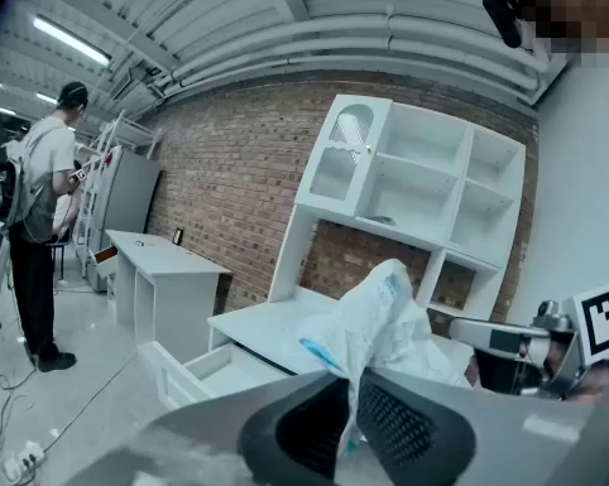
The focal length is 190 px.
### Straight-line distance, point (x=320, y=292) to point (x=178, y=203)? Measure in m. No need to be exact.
~1.68 metres.

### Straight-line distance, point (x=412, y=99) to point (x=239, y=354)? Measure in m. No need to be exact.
~1.75 metres.

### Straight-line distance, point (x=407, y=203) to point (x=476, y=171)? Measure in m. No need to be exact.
~0.45 metres.

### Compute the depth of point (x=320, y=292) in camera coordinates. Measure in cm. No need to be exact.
~113 centimetres.

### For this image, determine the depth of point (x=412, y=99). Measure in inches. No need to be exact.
~40 inches.

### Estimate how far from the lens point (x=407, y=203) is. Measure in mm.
~911 millimetres.

